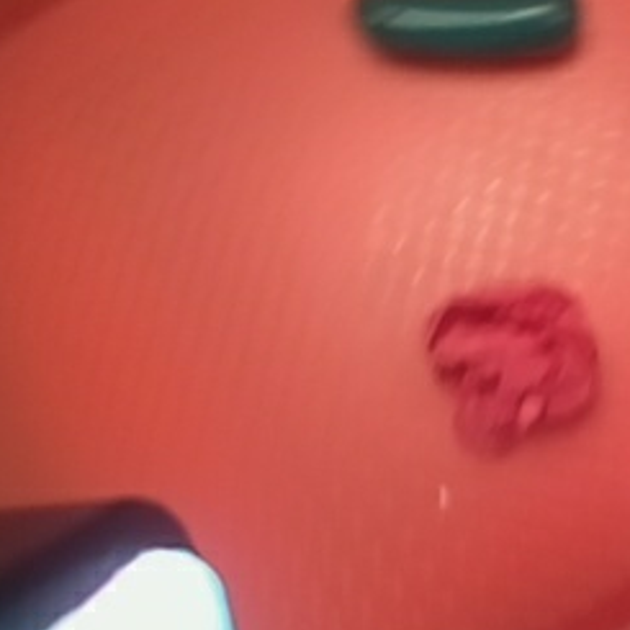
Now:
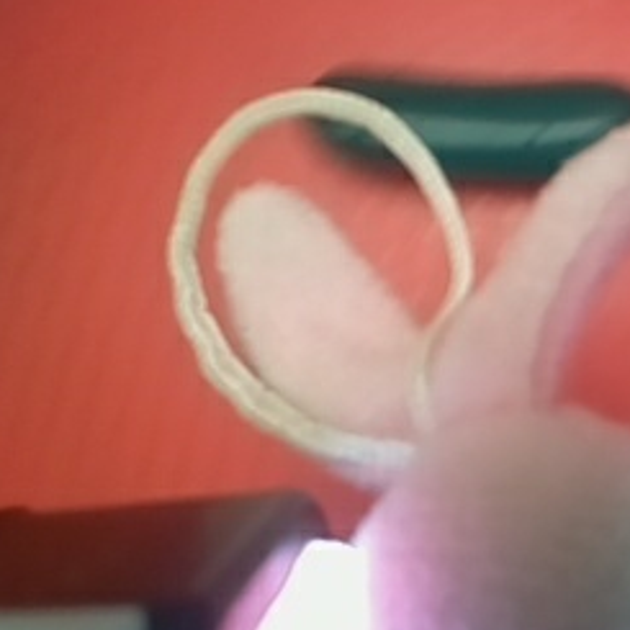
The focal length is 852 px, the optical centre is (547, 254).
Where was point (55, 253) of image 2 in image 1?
[183, 121]
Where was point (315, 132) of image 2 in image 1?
[360, 33]
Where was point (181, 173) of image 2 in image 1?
[269, 64]
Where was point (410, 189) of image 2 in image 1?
[425, 68]
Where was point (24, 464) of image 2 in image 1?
[160, 265]
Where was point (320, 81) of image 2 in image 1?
out of view
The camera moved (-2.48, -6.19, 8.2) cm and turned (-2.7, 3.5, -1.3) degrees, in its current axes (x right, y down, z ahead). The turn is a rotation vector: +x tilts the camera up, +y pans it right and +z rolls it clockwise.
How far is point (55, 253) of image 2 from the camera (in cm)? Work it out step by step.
In image 1: (183, 121)
Lens distortion: too large to triangulate
Estimated depth ≈ 19.6 cm
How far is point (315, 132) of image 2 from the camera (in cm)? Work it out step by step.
In image 1: (360, 33)
Lens distortion: small
With the camera's turn undone = (360, 33) rotated by (2.7, -3.5, 1.3) degrees = (307, -19)
Shift in y = -19 − 132 = -151 px
Pixels from centre = -19 − 254 = -273 px
Depth = (focal length × move down − pixels from centre × move ahead) / shift = (852 × (-6.19) − (-273) × 8.2) / (-151) = (-5273.88 − (-2238.6)) / (-151) = -3035.28 / (-151) = 20.1 cm
